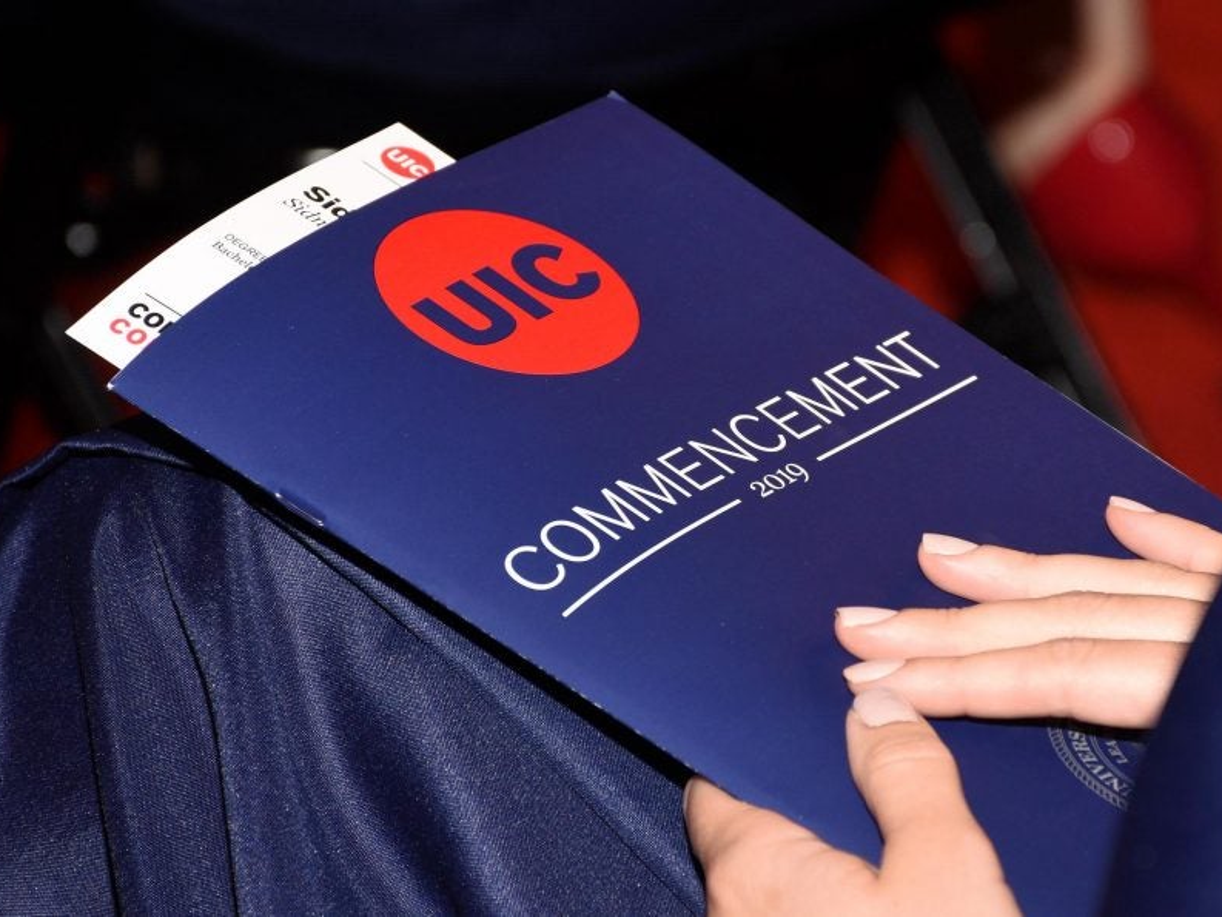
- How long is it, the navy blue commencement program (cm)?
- 20.5 cm
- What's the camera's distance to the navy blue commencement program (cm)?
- 55.9 cm
